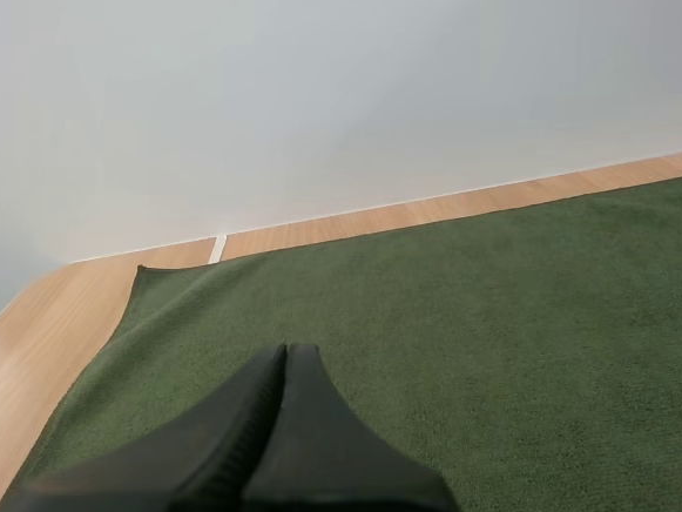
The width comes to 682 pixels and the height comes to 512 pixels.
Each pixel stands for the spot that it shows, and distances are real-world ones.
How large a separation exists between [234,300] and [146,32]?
0.804ft

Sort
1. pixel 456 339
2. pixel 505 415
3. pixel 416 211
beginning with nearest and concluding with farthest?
pixel 505 415
pixel 456 339
pixel 416 211

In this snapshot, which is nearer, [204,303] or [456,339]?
[456,339]

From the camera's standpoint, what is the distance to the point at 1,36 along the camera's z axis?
0.387 metres

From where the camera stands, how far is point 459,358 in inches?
11.38

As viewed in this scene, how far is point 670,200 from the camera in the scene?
39.2 centimetres

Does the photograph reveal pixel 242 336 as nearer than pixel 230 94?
Yes

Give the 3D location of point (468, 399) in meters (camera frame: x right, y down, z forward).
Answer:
(0.073, 0.082, 0.262)

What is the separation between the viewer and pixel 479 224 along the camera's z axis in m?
0.415

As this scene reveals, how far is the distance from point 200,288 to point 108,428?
0.456 ft

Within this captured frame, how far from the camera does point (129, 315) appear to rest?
1.311 ft

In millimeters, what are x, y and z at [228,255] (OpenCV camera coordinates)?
(-115, -1, 465)

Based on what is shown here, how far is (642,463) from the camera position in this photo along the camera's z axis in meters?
0.216

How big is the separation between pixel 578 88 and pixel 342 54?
0.745 feet

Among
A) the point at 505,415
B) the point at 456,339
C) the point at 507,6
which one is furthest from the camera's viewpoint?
the point at 507,6

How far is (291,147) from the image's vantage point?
0.453 metres

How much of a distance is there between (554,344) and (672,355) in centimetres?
6.2

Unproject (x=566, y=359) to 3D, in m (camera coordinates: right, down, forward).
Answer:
(0.134, 0.062, 0.273)

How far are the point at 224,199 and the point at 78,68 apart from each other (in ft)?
0.578

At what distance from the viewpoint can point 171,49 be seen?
398 millimetres

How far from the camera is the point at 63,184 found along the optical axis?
46.6 cm

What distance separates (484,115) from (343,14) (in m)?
0.164

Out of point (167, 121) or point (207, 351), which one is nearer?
point (207, 351)
